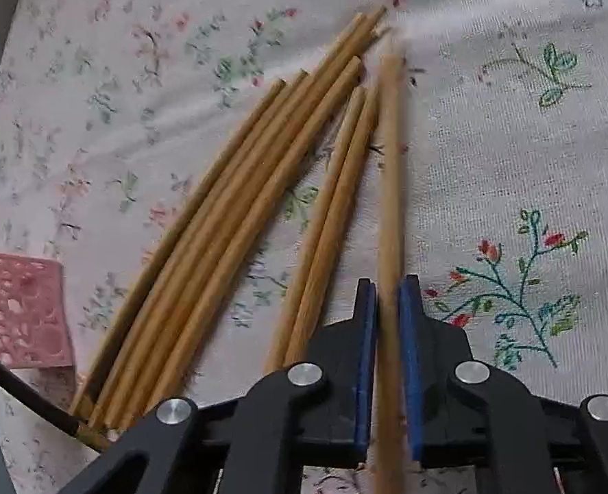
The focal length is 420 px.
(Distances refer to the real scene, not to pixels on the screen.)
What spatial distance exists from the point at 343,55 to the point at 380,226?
0.07 metres

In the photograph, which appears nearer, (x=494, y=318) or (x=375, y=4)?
(x=494, y=318)

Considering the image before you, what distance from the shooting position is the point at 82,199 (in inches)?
9.31

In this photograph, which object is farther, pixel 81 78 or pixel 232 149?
pixel 81 78

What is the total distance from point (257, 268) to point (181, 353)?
0.05 meters

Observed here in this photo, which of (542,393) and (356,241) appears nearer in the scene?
(542,393)

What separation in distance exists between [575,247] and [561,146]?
30 millimetres

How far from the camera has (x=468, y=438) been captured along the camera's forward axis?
6.4 cm

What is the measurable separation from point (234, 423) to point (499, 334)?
0.08 meters

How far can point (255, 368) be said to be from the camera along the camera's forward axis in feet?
0.52

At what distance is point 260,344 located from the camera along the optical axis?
0.16 metres

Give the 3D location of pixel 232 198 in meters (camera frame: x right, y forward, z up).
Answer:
(-0.028, 0.162, 0.018)

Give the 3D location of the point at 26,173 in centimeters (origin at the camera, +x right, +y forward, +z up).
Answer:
(-23.7, 29.6, 5.0)

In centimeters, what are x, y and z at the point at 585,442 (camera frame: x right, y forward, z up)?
(4.5, 5.5, -3.6)

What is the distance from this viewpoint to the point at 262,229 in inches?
6.30

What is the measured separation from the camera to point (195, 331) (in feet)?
0.56

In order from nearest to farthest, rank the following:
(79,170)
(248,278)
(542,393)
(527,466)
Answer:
(527,466) → (542,393) → (248,278) → (79,170)

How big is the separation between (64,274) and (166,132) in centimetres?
12.7

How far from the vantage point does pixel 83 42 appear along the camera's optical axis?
0.865 ft

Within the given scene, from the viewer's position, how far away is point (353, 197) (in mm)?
140

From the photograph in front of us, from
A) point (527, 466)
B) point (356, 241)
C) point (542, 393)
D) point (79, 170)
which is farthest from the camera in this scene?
point (79, 170)

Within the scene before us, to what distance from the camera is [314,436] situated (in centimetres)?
7.0
